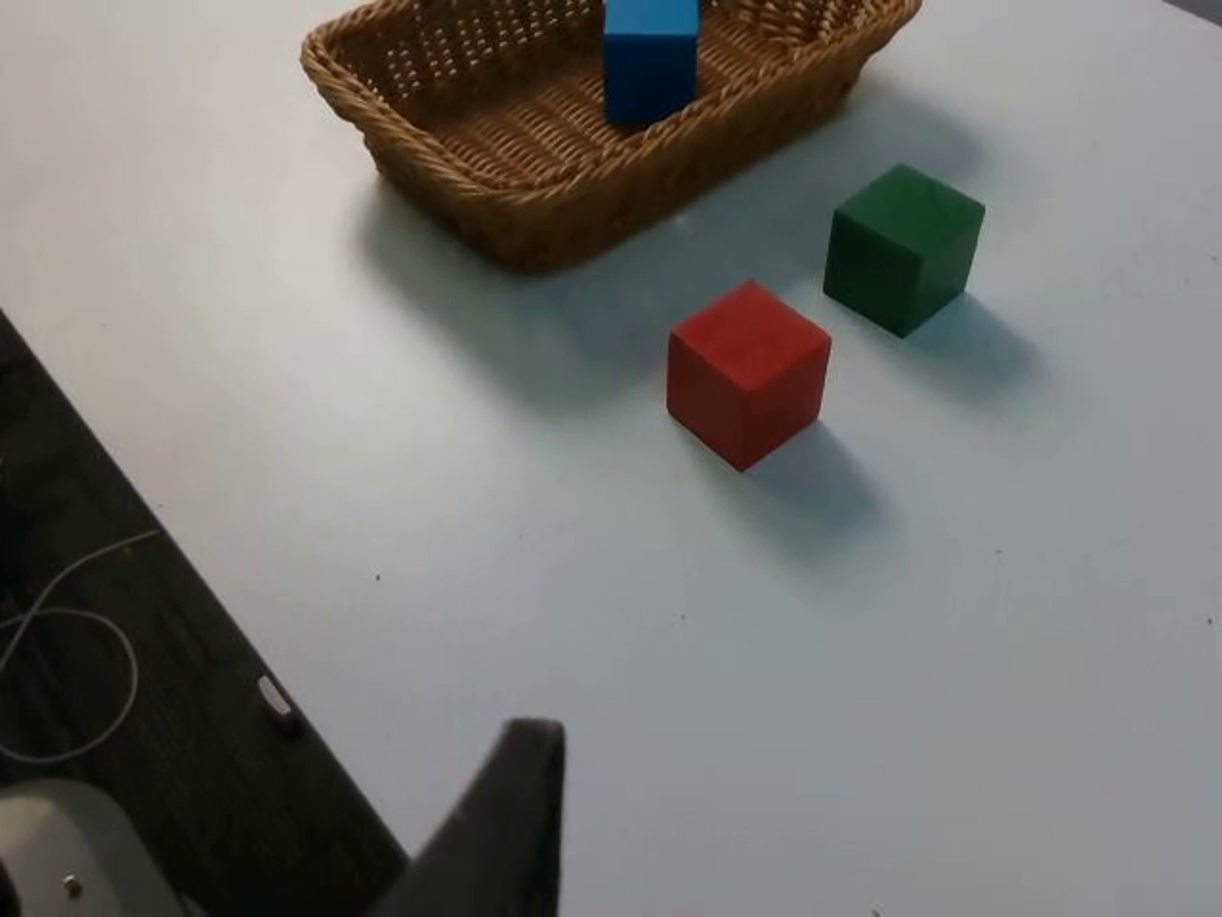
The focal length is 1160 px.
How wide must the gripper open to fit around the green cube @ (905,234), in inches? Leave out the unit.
2.9
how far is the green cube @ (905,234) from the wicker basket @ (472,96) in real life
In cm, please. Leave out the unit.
27.7
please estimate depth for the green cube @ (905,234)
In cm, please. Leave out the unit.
51.9
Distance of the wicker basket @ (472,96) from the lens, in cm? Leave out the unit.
66.4
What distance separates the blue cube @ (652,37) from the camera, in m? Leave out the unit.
0.600
